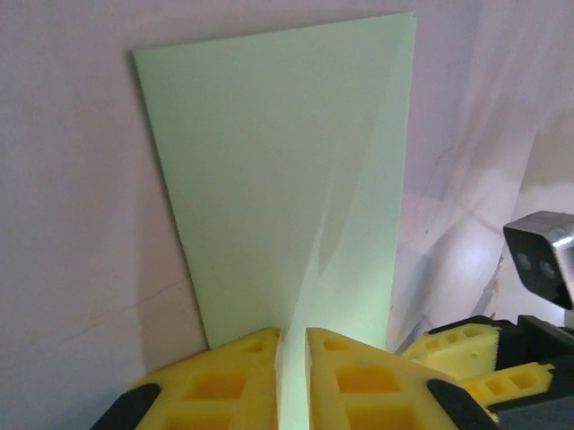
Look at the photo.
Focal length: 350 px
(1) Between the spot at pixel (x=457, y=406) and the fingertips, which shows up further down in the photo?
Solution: the spot at pixel (x=457, y=406)
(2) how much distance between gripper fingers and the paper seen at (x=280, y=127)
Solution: 5.6 centimetres
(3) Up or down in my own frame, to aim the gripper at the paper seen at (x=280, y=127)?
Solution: up
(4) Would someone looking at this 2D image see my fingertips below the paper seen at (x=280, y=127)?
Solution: yes
